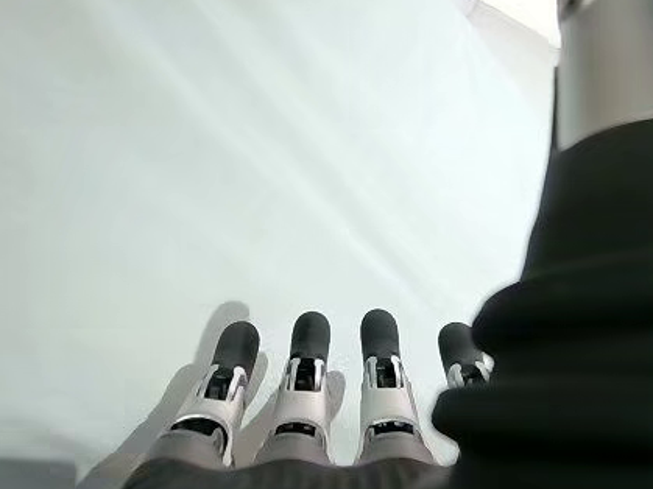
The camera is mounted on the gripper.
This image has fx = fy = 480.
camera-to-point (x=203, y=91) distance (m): 0.333
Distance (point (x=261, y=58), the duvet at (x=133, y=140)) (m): 0.153
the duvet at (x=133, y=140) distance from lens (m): 0.284
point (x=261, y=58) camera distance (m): 0.389
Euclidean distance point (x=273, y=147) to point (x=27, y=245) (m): 0.156
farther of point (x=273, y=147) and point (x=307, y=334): point (x=273, y=147)
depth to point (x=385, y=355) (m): 0.143
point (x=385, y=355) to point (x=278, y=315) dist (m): 0.110
